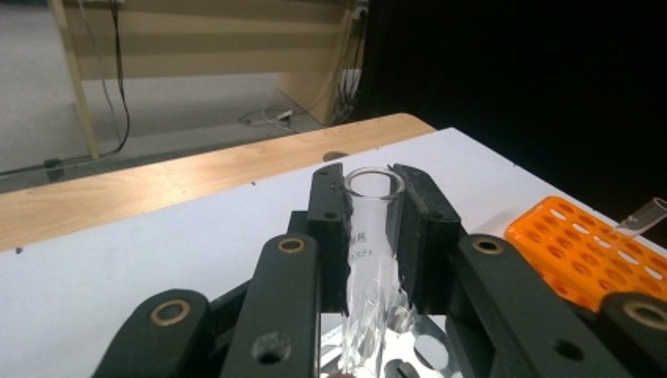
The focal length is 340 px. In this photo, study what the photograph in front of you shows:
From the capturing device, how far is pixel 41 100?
5.475 feet

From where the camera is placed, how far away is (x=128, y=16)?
3.841 ft

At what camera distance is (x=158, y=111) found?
175.2 cm

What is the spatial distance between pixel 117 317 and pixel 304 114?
6.253ft

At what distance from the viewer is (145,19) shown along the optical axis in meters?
1.21

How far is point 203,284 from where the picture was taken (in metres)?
0.27

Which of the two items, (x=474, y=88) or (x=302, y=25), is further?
(x=302, y=25)

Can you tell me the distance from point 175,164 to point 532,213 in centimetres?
40.2

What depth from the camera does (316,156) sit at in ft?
1.60

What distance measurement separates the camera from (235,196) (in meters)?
0.35

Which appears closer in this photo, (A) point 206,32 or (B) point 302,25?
(A) point 206,32

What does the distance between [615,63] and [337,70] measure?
1193 mm

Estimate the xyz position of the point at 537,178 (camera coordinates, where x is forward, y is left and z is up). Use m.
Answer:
(0.514, -0.309, 0.016)

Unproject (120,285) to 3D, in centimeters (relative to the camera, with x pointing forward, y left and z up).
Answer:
(25.1, 15.7, -7.1)

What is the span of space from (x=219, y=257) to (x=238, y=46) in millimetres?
1392

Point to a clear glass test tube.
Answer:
(370, 237)

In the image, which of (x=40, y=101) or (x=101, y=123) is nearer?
(x=101, y=123)

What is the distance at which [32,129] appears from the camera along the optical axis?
1.46 metres
